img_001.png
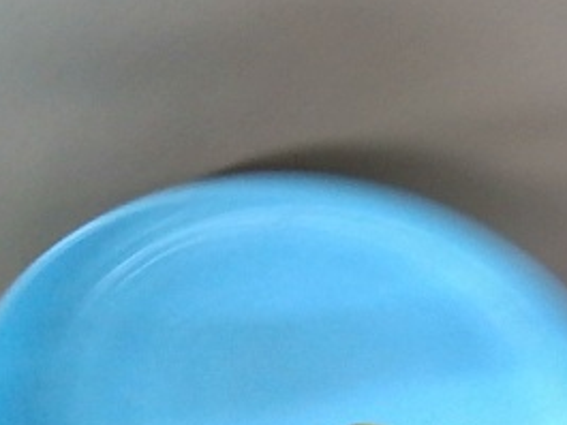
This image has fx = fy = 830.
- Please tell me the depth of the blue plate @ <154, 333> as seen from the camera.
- Roughly 25.3 cm
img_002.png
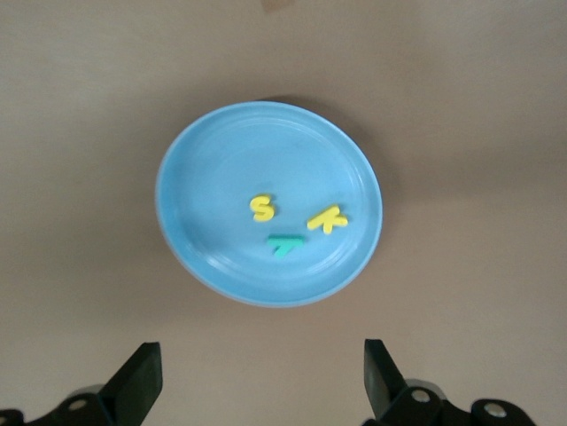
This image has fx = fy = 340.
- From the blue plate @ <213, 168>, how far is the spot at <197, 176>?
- Roughly 1.7 cm
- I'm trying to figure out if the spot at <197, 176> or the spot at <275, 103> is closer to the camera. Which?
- The spot at <275, 103>
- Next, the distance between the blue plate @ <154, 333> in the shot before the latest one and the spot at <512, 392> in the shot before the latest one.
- Roughly 10.5 cm
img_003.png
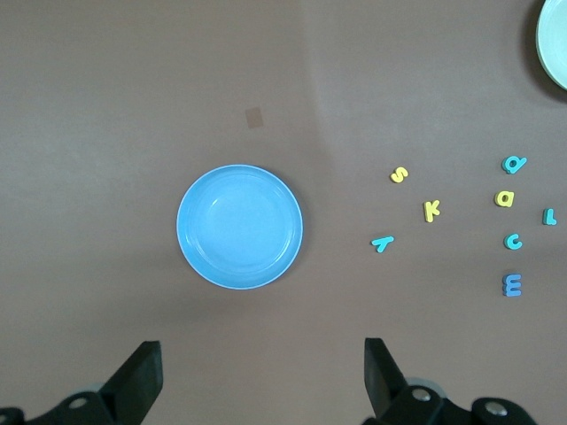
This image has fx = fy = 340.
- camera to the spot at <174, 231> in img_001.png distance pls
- Roughly 23.4 cm
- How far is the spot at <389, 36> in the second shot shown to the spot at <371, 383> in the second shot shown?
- Roughly 23.0 cm
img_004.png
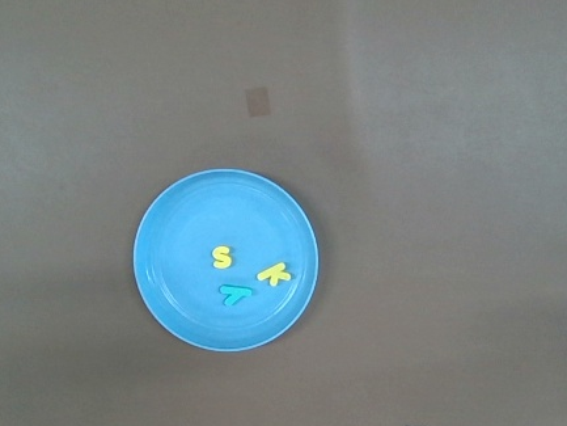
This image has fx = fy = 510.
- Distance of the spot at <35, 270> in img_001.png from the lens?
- Roughly 23.3 cm
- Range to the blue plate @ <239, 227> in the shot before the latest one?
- Roughly 55.4 cm
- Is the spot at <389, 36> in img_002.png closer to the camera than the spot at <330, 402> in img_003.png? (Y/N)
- Y
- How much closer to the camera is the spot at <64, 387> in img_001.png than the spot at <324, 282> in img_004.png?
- 30.5 cm
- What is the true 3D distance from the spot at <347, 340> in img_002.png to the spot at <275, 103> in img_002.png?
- Roughly 27.6 cm
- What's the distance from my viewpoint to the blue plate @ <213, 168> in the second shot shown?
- Roughly 30.2 cm
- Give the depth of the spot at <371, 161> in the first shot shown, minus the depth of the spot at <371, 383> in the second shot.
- 9.0 cm
